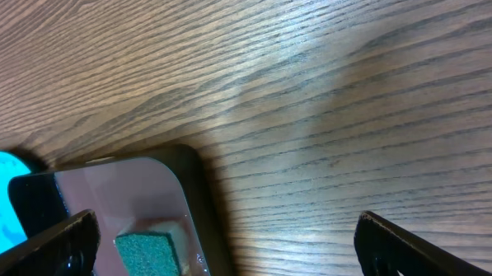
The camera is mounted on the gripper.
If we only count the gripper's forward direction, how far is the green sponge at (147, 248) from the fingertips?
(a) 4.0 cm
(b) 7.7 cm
b

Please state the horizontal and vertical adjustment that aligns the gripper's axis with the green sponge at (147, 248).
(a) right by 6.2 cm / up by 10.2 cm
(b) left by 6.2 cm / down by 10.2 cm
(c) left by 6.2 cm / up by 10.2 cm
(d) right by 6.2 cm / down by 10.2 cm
b

